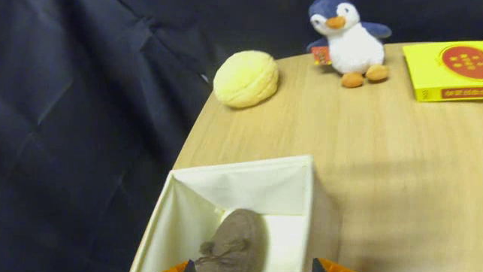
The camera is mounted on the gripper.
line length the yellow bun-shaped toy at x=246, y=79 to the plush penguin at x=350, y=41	0.254m.
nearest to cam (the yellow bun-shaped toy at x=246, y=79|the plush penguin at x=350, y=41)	The plush penguin.
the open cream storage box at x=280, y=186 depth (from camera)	0.286m.
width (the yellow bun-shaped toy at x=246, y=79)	0.155m.
